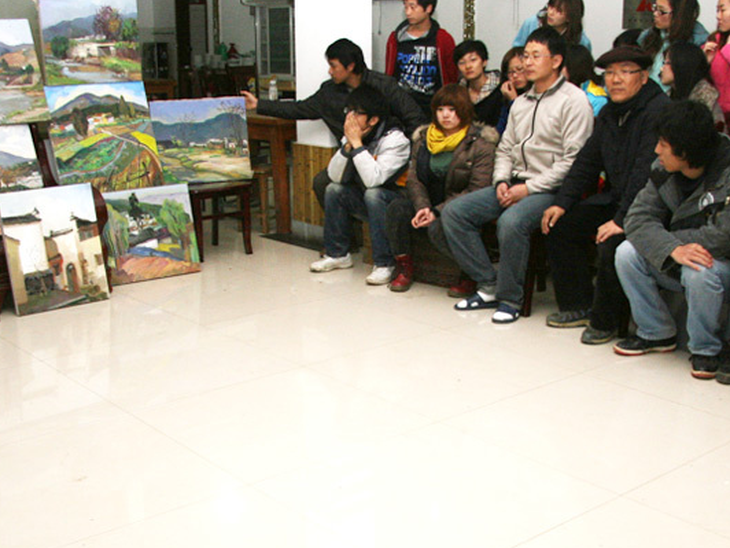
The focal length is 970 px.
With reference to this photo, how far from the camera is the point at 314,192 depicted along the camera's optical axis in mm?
6052

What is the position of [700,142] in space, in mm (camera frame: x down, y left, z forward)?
(-530, -1356, 3940)

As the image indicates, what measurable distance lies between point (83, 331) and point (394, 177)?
191 centimetres

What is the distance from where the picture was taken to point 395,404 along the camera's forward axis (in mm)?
3750

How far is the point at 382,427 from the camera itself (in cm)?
353

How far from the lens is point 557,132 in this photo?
4839mm

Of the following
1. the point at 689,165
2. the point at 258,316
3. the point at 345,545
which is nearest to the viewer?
the point at 345,545

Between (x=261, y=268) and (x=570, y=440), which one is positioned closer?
(x=570, y=440)

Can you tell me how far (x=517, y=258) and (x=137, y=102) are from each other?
7.80 ft

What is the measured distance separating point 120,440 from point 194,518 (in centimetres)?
68

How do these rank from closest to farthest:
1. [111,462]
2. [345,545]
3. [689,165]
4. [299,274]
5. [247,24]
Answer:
1. [345,545]
2. [111,462]
3. [689,165]
4. [299,274]
5. [247,24]

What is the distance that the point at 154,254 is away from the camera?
18.4 feet

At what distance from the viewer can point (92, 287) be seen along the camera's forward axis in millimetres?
5147

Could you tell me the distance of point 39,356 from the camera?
14.2ft

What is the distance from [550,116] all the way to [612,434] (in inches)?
76.4

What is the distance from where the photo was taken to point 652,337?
4.30 metres

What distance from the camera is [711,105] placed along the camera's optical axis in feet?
16.0

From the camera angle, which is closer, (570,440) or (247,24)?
(570,440)

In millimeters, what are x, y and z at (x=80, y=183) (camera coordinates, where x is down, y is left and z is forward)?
(-477, 1515, 5285)

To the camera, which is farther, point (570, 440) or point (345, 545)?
point (570, 440)

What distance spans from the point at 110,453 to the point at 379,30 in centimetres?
678

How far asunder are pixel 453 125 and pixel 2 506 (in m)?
3.07

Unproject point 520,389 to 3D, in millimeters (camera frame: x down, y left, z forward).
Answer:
(468, -632, 3913)
